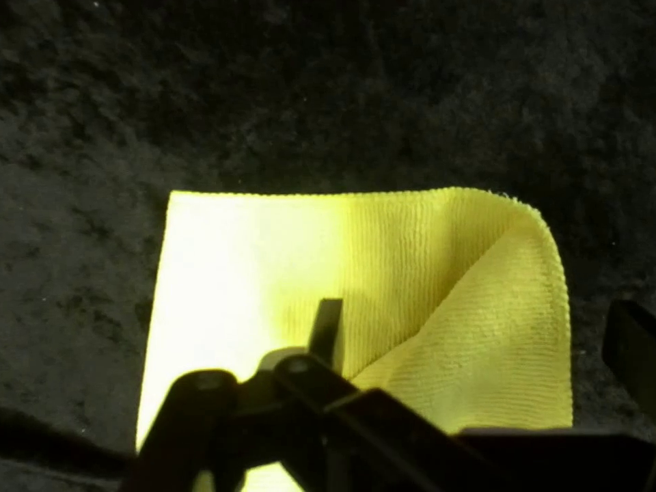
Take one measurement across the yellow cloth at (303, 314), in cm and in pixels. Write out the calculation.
Physical size ≈ 14.0 cm
Opposite edges: (151, 319), (567, 307)
Size in the image = √((567 - 151)² + (319 - 307)²) = 416 px
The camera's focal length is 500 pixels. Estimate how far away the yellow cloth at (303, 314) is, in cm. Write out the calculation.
Depth = focal length × physical size / size in the image = 500 × 14.0 / 416 = 16.8 cm
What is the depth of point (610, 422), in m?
0.21
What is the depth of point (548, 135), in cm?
18.0
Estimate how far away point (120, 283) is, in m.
0.19
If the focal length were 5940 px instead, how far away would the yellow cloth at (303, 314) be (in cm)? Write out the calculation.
Depth = focal length × physical size / size in the image = 5940 × 14.0 / 416 = 199.9 cm
